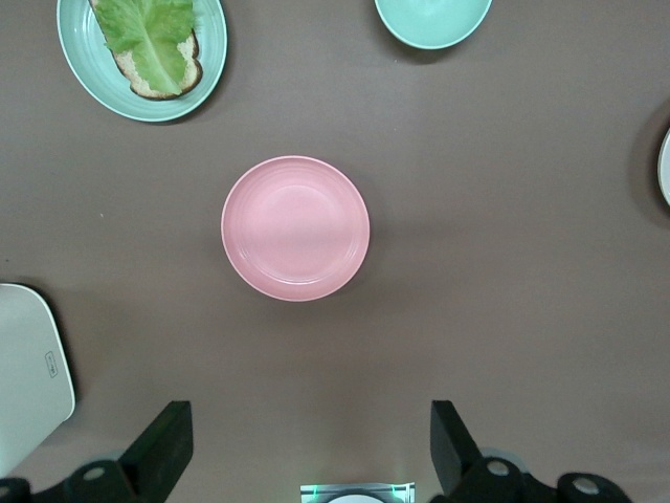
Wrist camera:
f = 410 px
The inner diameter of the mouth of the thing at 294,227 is 18.5 cm.
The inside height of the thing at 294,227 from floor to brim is 1.9 cm.
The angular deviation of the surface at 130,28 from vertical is 75°.
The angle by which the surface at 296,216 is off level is 0°.
